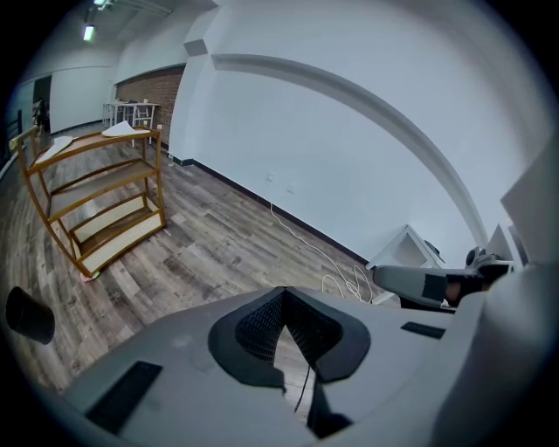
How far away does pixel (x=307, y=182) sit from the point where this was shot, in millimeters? 1314mm
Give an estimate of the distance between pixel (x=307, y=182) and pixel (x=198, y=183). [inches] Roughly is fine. 49in
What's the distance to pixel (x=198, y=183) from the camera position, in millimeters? 1383mm
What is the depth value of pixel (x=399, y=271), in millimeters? 100mm
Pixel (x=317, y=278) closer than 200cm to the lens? yep
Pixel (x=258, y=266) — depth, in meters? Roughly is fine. 0.95m
